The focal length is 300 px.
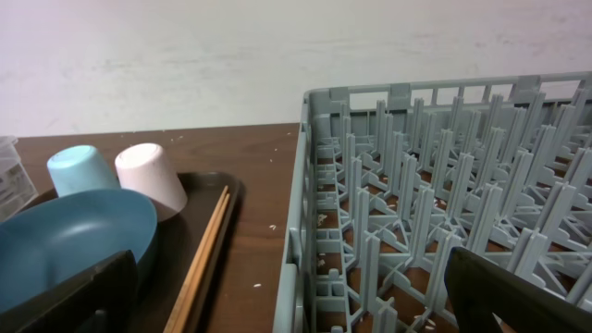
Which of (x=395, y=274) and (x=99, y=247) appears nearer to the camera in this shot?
(x=395, y=274)

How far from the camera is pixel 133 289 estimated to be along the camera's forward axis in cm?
8.8

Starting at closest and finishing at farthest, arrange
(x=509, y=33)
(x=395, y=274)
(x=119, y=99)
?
1. (x=395, y=274)
2. (x=509, y=33)
3. (x=119, y=99)

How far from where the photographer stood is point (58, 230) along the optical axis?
0.35m

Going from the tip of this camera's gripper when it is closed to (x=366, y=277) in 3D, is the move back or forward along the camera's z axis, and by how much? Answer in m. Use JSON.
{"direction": "forward", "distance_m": 0.142}

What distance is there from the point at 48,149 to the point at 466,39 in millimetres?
839

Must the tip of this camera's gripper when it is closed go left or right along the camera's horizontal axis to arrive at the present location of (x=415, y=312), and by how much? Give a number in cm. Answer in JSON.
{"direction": "right", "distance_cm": 10.3}

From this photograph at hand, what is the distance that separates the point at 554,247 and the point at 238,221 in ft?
1.10

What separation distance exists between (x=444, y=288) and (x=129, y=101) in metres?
0.69

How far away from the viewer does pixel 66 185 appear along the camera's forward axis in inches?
14.48

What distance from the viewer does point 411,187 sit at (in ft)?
1.03

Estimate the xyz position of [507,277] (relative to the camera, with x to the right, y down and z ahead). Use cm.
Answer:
(5.0, 2.6, 6.9)

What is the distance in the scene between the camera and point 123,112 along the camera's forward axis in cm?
64.2

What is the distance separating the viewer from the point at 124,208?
1.158 feet

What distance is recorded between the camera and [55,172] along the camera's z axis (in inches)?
14.24

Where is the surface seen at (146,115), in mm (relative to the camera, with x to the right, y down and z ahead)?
(-314, -107, 641)

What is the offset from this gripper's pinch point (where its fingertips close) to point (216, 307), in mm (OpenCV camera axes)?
(-69, 94, 175)

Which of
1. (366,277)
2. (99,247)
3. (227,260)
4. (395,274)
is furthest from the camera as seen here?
(99,247)

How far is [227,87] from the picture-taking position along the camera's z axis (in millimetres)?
595

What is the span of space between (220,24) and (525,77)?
0.50 metres

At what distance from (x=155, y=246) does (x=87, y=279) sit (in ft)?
0.80

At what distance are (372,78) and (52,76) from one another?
2.128ft

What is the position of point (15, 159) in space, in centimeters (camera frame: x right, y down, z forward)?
(-39.3, -0.8, 42.0)

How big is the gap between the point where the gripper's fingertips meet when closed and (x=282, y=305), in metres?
0.07

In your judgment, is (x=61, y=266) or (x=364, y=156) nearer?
(x=61, y=266)

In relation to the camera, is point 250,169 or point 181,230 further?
point 250,169

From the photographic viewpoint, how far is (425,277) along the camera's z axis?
27.6 centimetres
